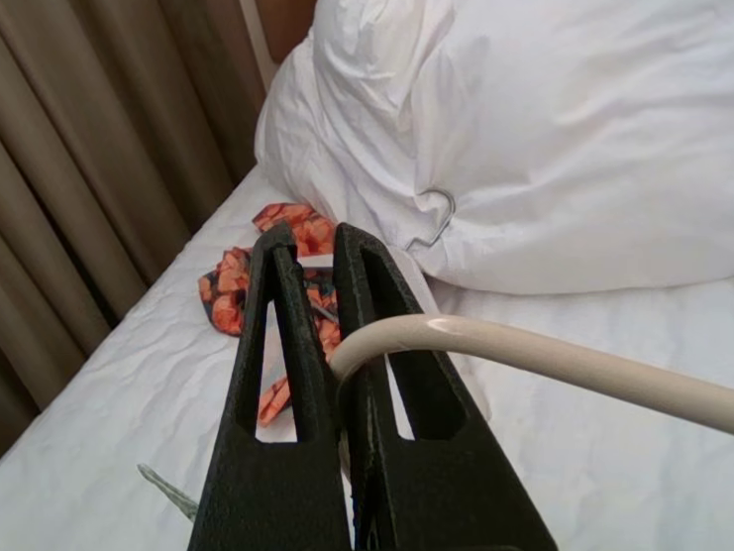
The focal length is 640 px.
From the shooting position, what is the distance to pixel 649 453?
0.66m

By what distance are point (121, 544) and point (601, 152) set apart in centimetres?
69.5

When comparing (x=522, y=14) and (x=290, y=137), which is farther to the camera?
(x=290, y=137)

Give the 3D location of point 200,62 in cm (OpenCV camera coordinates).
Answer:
(-44.4, -56.5, 164.6)

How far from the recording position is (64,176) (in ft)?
4.39

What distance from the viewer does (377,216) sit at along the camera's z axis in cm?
88.9

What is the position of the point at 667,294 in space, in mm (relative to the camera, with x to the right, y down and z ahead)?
(346, 22, 804)

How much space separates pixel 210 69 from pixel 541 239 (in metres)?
1.18

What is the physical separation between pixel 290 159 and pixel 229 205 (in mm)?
180

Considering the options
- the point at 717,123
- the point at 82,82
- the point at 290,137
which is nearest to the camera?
the point at 717,123

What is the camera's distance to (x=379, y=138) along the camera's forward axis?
2.862 ft

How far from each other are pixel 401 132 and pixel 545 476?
1.463ft

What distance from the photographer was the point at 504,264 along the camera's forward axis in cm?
81.1

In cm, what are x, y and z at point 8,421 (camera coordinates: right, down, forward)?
(-80.4, 33.0, 133.3)

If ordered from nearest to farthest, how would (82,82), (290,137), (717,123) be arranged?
(717,123) → (290,137) → (82,82)

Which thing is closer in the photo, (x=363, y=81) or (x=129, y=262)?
(x=363, y=81)

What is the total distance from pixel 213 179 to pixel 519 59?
1.11 meters

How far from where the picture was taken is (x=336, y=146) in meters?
0.94

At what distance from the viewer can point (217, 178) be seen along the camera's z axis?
170.7cm

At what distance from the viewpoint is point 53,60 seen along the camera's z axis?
134.1cm

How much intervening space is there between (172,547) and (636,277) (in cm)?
61.4

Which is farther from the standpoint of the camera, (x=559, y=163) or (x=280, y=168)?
(x=280, y=168)

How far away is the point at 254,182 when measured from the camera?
1182mm
